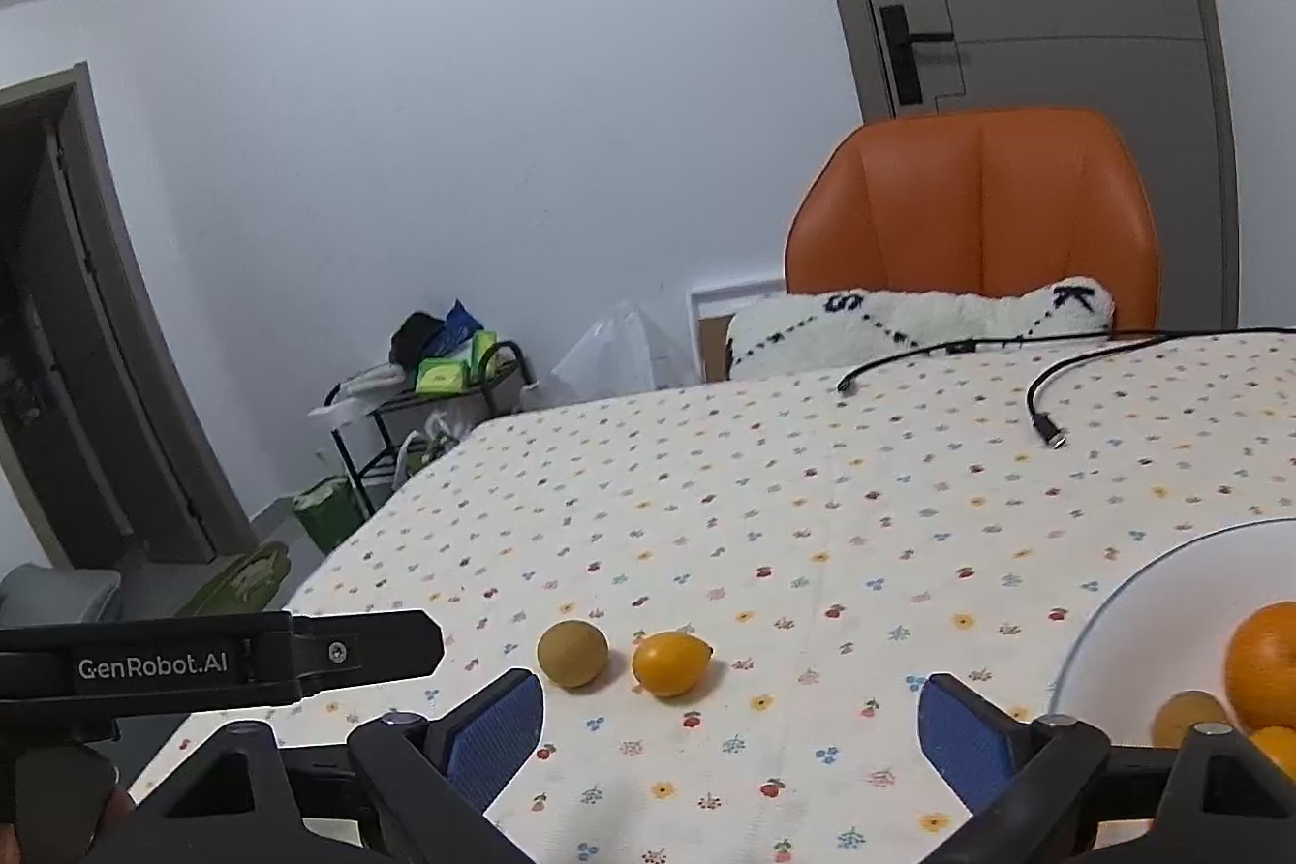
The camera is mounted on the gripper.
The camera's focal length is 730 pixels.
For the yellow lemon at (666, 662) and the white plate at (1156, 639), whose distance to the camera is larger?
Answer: yellow lemon
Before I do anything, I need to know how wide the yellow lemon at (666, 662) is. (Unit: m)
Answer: 0.026
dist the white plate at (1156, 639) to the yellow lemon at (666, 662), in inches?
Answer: 6.6
